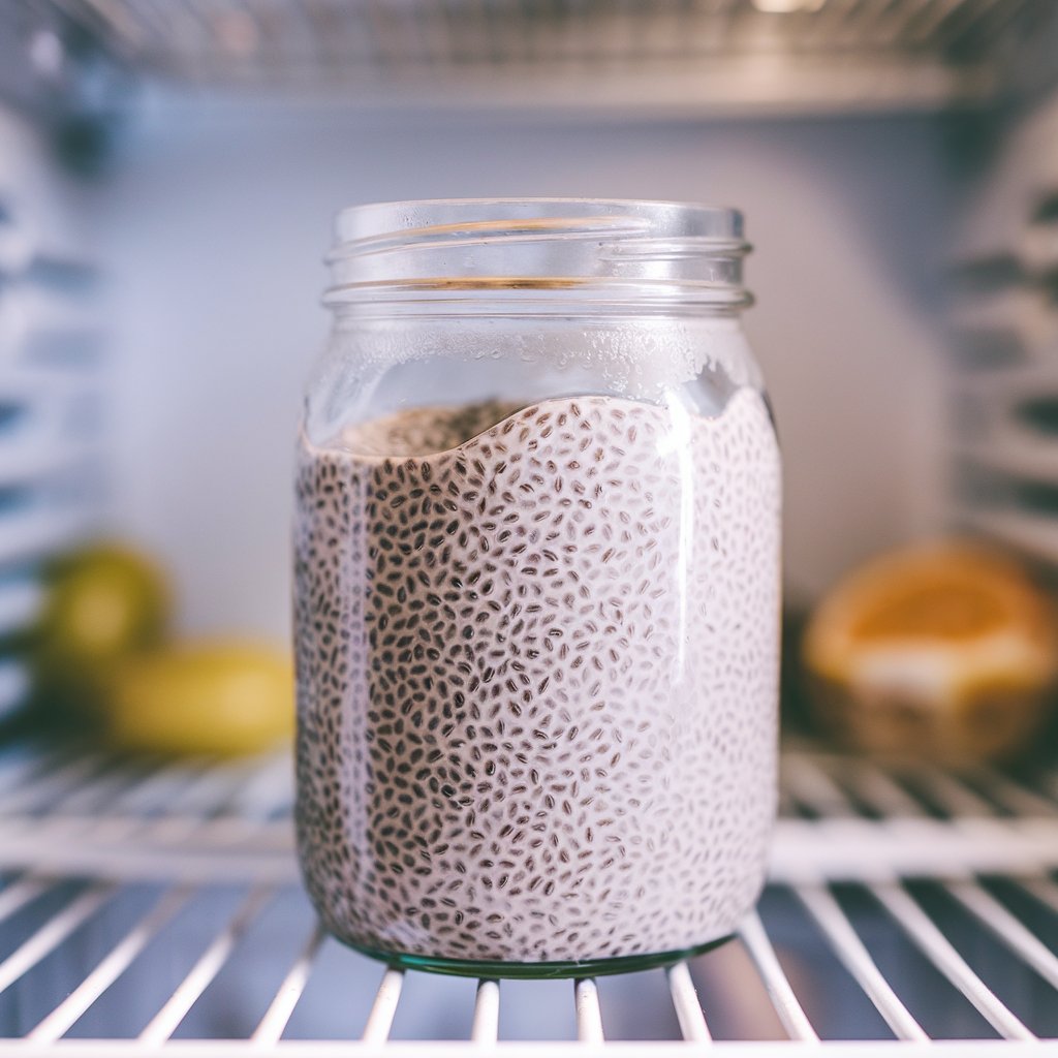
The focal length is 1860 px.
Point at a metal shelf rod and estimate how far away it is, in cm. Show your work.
Pixel: (109, 968)
Endpoints: (39, 1043), (187, 888)
Span in pixels = sqrt((187 - 39)**2 + (1043 - 888)**2) = 214 px
Actual span ~ 3.8 cm
Distance from the camera = focal length * actual span / span in pixels = 1860 * 3.8 / 214 = 33.0 cm
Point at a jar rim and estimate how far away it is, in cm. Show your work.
Pixel: (537, 252)
Endpoints: (332, 252), (744, 252)
Span in pixels = 744 - 332 = 412 px
Actual span ~ 7.5 cm
Distance from the camera = focal length * actual span / span in pixels = 1860 * 7.5 / 412 = 33.9 cm
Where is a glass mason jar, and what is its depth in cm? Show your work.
Pixel: (538, 590)
Endpoints: (533, 971), (538, 199)
Span in pixels = sqrt((538 - 533)**2 + (971 - 199)**2) = 772 px
Actual span ~ 13.9 cm
Distance from the camera = focal length * actual span / span in pixels = 1860 * 13.9 / 772 = 33.5 cm
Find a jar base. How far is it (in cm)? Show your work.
Pixel: (538, 968)
Endpoints: (348, 945), (733, 936)
Span in pixels = sqrt((733 - 348)**2 + (945 - 936)**2) = 385 px
Actual span ~ 6.9 cm
Distance from the camera = focal length * actual span / span in pixels = 1860 * 6.9 / 385 = 33.3 cm
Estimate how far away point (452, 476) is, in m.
0.327
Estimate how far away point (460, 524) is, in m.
0.326
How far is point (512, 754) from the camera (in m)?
0.326
